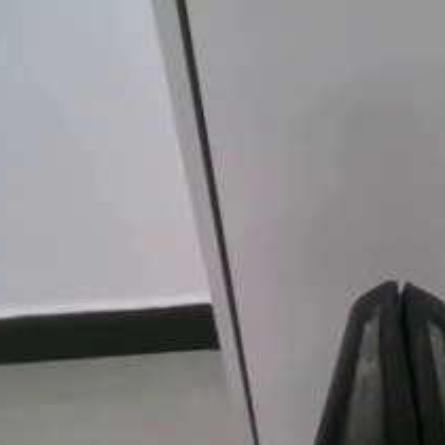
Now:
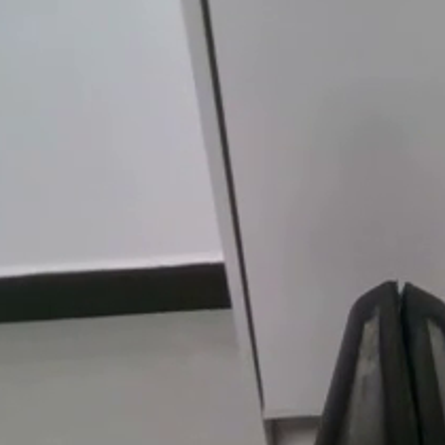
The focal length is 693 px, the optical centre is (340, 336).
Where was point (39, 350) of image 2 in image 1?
[24, 395]
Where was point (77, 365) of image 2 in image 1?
[64, 412]
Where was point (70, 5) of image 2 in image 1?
[51, 38]
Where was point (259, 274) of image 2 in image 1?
[255, 352]
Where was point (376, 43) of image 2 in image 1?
[389, 113]
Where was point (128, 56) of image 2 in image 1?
[115, 92]
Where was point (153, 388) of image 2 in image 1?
[145, 439]
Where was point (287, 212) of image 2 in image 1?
[286, 291]
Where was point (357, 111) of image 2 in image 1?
[366, 185]
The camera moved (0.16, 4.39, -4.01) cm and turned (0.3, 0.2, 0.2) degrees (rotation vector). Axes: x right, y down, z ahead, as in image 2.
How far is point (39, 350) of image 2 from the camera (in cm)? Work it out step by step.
In image 1: (24, 395)
Lens distortion: small
Corrected for the turn = (24, 395) rotated by (-0.3, -0.2, -0.2) degrees = (21, 400)
Disparity in y = 400 - 350 = 50 px
Pixels from centre = 400 - 336 = 64 px
Depth = (focal length * move down - pixels from centre * move ahead) / disparity = (693 * 4.39 - 64 * (-4.01)) / 50 = (3042.27 - (-256.64)) / 50 = 3298.91 / 50 = 66.0 cm
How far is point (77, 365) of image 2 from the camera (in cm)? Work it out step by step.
In image 1: (64, 412)
Lens distortion: small
Corrected for the turn = (64, 412) rotated by (-0.3, -0.2, -0.2) degrees = (61, 417)
Disparity in y = 417 - 365 = 52 px
Pixels from centre = 417 - 336 = 81 px
Depth = (focal length * move down - pixels from centre * move ahead) / disparity = (693 * 4.39 - 81 * (-4.01)) / 52 = (3042.27 - (-324.81)) / 52 = 3367.08 / 52 = 64.8 cm
